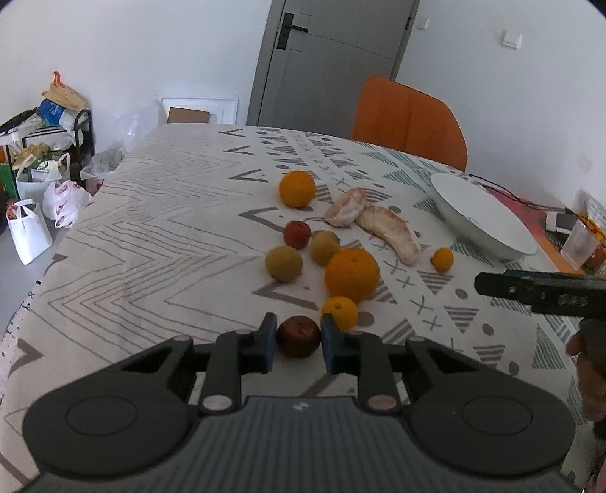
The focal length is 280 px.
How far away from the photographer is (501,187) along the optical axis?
72.8 centimetres

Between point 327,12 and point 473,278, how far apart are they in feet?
5.516

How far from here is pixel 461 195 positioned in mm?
421

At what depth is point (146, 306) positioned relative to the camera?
0.163 metres

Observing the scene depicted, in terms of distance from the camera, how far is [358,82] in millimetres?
1525

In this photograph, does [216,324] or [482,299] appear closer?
[216,324]

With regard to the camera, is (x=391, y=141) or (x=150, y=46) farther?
(x=150, y=46)

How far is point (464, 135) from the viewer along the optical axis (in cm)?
108.9

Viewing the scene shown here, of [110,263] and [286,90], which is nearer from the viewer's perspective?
[110,263]

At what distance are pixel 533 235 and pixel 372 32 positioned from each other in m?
1.556

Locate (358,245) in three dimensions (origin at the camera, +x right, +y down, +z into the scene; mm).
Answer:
(55, -8, 269)

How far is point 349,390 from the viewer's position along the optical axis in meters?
0.155

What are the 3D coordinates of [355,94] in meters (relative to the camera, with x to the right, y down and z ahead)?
(0.350, -1.020, 1.577)

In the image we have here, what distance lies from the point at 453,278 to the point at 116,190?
370 mm

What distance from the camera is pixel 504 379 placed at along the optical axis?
0.189 ft

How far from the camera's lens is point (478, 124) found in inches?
39.29

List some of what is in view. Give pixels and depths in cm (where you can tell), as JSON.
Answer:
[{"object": "tiny orange citrus", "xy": [442, 259], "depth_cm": 26.3}, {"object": "small dark red fruit", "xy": [298, 336], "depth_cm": 13.3}, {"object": "small orange citrus", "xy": [339, 311]}, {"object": "patterned tablecloth", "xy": [152, 235], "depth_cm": 21.2}]

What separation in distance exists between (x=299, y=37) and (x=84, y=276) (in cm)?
168.0
